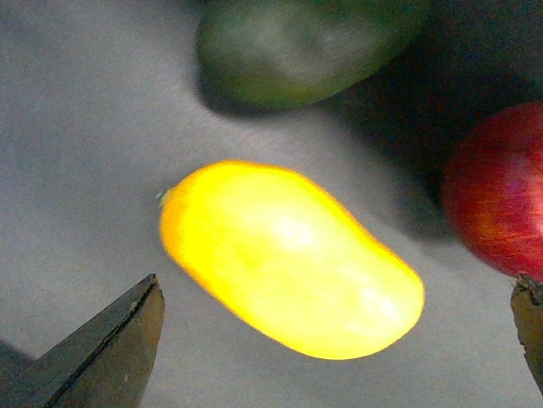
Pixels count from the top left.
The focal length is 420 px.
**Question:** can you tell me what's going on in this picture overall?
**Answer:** a shiny yellow oblong object that looks like a fruit sits on a plain grey surface, with a dark green one above it and a round red one off to the right. the tips of two gripper fingers show at the bottom corners.

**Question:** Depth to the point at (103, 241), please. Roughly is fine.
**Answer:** 21cm or so.

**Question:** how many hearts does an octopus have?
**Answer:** three hearts

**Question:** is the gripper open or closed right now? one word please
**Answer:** open

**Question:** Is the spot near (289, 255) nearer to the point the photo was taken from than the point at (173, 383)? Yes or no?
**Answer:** yes

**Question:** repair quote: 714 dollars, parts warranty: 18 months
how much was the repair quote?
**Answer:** 714 dollars

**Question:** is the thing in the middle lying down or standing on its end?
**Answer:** lying down

